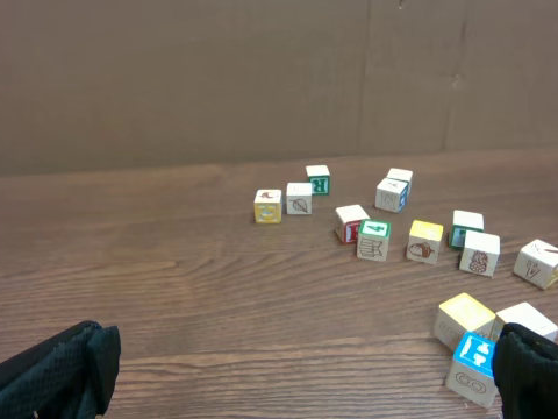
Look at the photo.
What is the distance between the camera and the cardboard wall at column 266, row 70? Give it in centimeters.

~56.9 cm

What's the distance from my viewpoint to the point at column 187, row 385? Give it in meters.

~0.270 m

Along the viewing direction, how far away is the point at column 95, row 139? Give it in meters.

~0.628 m

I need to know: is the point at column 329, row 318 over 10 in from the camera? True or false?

true

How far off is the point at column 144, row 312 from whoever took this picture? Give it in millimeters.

~336 mm

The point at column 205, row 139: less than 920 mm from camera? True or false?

true

